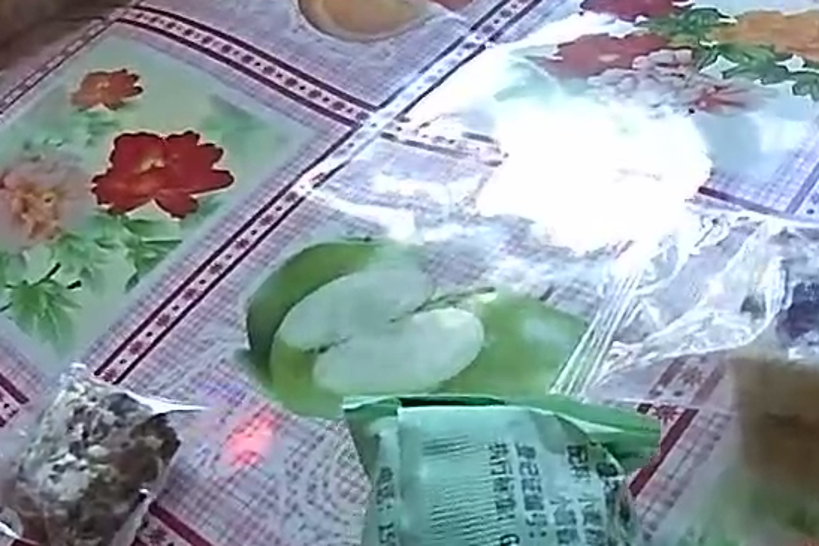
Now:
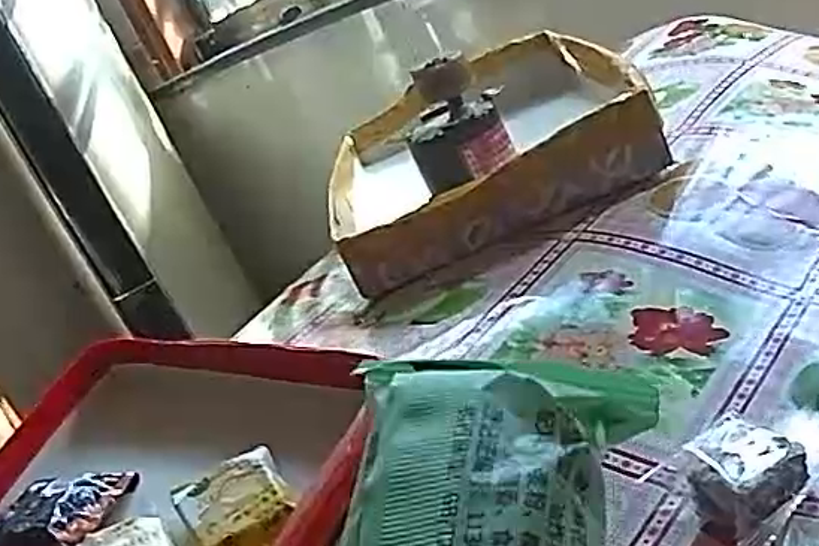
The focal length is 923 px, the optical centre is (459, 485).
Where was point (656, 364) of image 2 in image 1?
[107, 228]
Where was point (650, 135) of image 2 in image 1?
out of view
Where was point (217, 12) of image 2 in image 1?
out of view
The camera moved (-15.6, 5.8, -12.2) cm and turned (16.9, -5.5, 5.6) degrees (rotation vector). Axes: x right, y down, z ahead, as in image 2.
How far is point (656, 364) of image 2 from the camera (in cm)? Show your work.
Same point in image 1: (107, 228)
Lens distortion: too large to triangulate
Depth ≈ 36.9 cm
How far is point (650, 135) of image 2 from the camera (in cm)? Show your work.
Same point in image 1: out of view, so can't triangulate
Depth ≈ 44.1 cm
